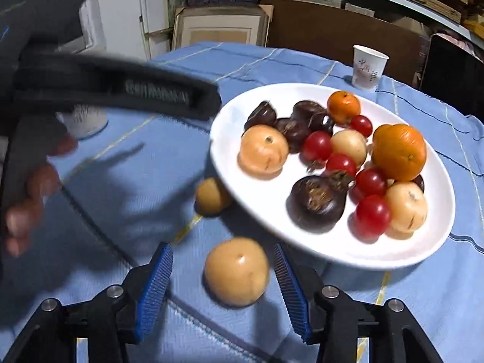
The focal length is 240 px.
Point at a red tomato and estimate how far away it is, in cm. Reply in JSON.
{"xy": [337, 162], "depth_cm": 17.9}
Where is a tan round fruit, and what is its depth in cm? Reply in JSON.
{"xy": [236, 272], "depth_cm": 12.1}
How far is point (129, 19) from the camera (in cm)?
105.0
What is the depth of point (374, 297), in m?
0.129
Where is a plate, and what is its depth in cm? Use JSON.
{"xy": [398, 251], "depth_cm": 13.3}
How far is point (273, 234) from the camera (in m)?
0.172
